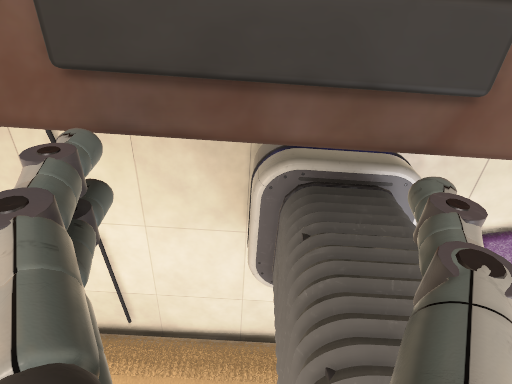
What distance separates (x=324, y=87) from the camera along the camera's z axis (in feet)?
0.415

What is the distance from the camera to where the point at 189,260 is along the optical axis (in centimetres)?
124.9

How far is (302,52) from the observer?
4.43 inches

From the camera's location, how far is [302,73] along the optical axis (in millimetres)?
116

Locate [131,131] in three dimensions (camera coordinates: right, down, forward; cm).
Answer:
(-6.0, -2.9, 14.1)

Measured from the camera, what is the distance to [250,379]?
4.276 feet

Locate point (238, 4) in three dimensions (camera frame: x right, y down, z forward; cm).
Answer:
(-0.6, -6.7, 10.5)

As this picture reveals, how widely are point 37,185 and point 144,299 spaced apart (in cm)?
147.5

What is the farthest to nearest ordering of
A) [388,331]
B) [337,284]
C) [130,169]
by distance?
[130,169], [337,284], [388,331]

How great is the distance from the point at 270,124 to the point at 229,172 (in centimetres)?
90.2

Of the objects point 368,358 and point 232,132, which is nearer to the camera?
point 232,132

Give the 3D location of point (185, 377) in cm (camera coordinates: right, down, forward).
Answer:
(-31.1, 81.7, 129.5)

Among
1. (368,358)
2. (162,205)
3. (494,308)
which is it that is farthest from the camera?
(162,205)

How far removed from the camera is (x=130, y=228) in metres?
1.167

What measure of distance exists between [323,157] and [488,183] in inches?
27.96

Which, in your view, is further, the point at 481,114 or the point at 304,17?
the point at 481,114

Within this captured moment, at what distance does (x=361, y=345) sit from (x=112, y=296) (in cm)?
131.9

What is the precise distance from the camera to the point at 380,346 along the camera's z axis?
14.71 inches

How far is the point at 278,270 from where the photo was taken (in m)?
0.772

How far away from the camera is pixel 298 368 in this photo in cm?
44.7

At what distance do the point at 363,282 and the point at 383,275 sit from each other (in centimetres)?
5.2

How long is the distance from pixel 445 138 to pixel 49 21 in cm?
17.2

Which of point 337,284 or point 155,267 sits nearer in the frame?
point 337,284
